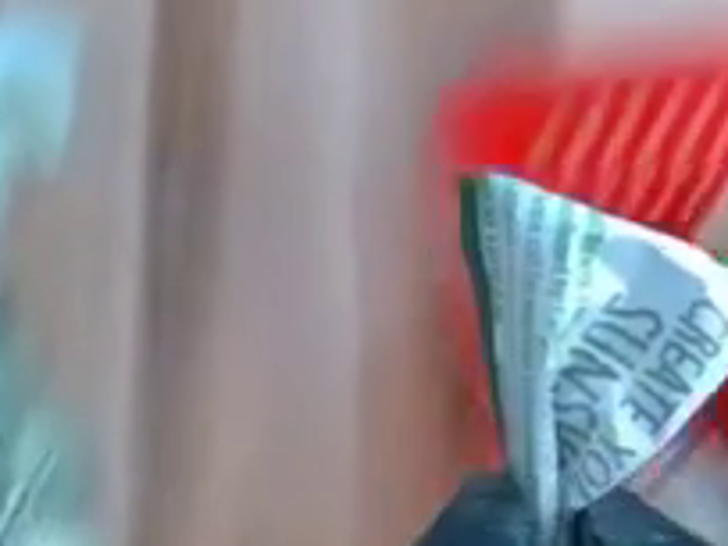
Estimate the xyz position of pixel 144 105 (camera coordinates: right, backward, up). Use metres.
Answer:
(-0.045, -0.244, 0.034)

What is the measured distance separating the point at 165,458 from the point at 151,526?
1.3cm

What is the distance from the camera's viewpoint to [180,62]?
9.72 inches

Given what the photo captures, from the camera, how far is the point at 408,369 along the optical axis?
0.228m

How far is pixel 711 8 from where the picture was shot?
0.254 metres

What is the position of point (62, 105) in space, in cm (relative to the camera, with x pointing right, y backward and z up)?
(-6.1, -24.3, 3.4)

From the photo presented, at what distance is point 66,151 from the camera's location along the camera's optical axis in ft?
0.789

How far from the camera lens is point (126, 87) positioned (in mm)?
245

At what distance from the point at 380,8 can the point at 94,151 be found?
2.65 inches

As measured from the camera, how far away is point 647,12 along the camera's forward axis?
0.253 meters

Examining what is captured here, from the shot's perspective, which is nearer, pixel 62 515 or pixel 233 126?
pixel 62 515

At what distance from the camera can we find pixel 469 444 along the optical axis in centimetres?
22.4

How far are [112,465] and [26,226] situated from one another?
0.051m

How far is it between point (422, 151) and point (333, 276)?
0.033 metres

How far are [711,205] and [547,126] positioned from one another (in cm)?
3.4

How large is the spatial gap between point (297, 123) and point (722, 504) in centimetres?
11.4

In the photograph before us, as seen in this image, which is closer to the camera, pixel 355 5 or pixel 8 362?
pixel 8 362

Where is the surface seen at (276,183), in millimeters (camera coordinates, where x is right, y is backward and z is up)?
(-17, -239, 18)

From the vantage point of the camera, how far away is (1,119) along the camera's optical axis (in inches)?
9.24

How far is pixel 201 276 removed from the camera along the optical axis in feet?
0.764
